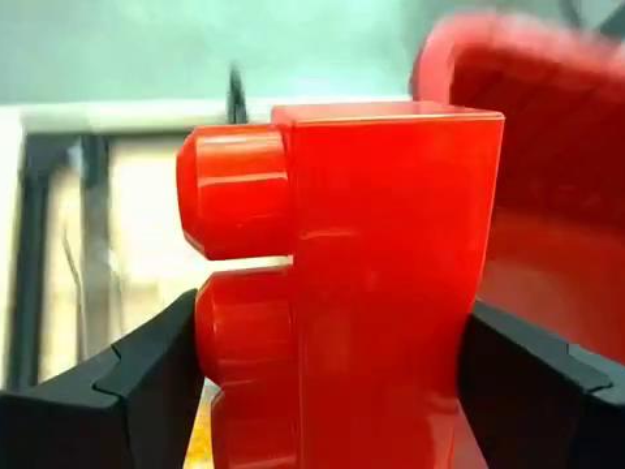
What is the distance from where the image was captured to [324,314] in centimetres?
8.1

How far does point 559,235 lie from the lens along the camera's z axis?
0.426m

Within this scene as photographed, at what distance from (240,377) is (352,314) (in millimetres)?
25

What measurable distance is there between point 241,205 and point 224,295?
1.9 cm

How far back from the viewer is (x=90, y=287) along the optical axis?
36.1 centimetres

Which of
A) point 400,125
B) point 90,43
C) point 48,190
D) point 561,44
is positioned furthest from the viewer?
point 90,43

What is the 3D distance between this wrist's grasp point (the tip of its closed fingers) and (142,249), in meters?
0.328

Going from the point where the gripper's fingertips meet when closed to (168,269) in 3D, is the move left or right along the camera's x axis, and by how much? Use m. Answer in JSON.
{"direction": "left", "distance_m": 0.140}

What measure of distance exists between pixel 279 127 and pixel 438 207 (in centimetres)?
3.3

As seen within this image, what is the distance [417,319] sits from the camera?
0.278 ft

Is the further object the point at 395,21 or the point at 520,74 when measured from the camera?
the point at 395,21

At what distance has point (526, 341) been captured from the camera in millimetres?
75

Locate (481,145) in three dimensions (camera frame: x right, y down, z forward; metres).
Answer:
(0.030, -0.016, 0.076)

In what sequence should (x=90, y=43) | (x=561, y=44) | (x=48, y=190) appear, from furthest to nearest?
(x=90, y=43)
(x=48, y=190)
(x=561, y=44)

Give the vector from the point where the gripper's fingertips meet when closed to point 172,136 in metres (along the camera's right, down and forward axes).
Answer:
(-0.144, -0.118, 0.305)

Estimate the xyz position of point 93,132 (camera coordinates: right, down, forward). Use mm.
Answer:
(-210, -98, 392)

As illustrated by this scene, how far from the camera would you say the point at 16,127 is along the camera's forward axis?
1.284 feet

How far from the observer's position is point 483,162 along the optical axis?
0.077 meters

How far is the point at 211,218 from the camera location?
7.6 cm

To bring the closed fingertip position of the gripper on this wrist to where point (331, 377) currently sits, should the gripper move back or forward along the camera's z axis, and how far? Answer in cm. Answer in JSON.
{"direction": "back", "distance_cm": 2.6}

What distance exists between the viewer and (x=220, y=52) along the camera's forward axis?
1449mm

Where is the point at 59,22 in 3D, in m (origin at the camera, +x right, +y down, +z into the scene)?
(-0.855, -0.715, 1.372)

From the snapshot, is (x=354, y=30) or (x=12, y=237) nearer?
(x=12, y=237)

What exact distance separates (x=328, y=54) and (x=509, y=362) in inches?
63.15

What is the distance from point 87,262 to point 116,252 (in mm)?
28

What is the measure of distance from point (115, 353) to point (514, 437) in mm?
70

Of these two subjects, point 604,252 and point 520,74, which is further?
point 604,252
